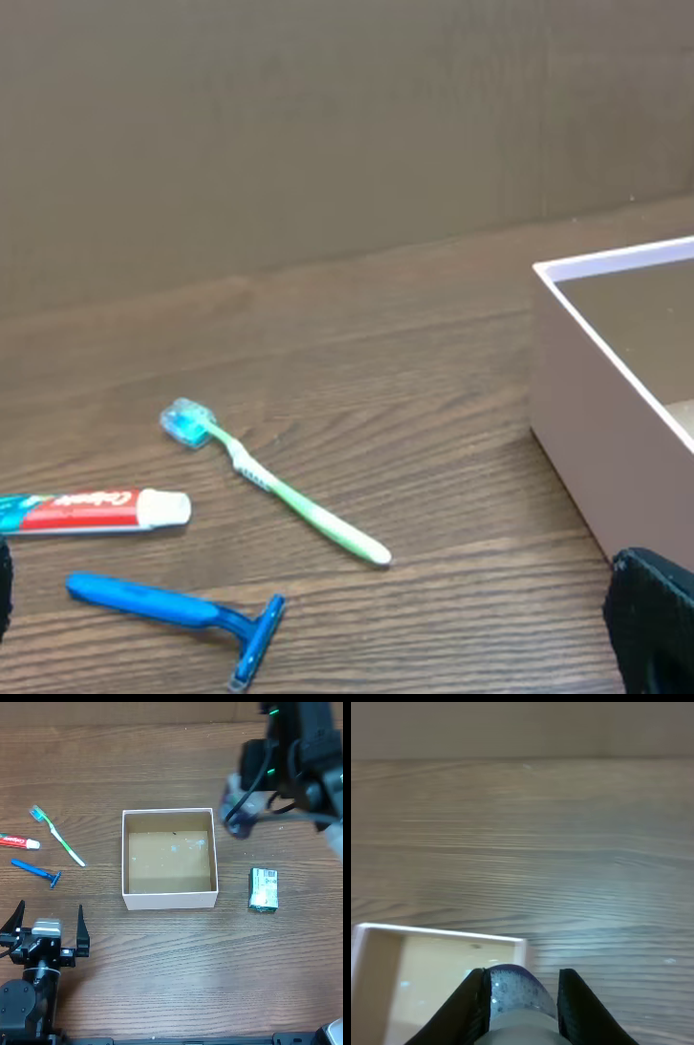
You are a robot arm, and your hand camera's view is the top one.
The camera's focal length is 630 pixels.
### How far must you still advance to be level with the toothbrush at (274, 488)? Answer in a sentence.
In the pointing direction, the distance still to close between the jaws and the toothbrush at (274, 488) is 0.206 meters.

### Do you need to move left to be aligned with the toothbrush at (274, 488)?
Yes

